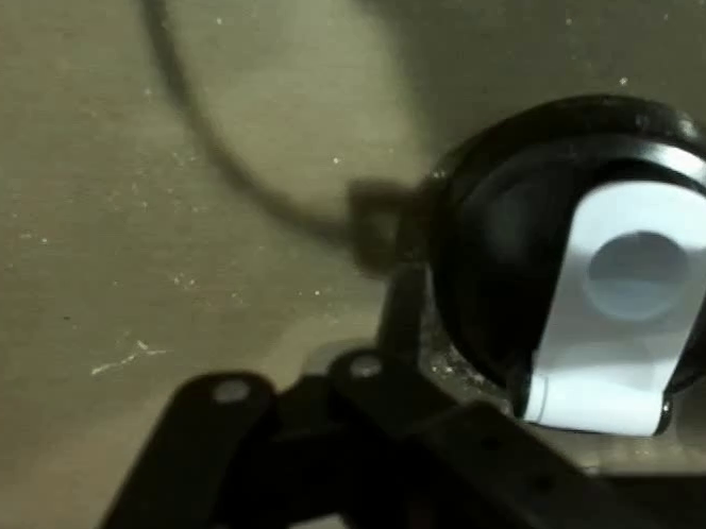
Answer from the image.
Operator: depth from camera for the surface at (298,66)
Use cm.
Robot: It's roughly 21.0 centimetres from the lens.
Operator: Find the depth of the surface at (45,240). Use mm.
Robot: Somewhere near 254 millimetres.
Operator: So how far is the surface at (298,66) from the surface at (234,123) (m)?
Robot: Looks like 0.026 metres.
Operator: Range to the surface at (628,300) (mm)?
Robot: It's roughly 180 millimetres from the lens.
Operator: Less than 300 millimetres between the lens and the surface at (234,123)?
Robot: Yes
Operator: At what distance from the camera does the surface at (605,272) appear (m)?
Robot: About 0.178 metres.
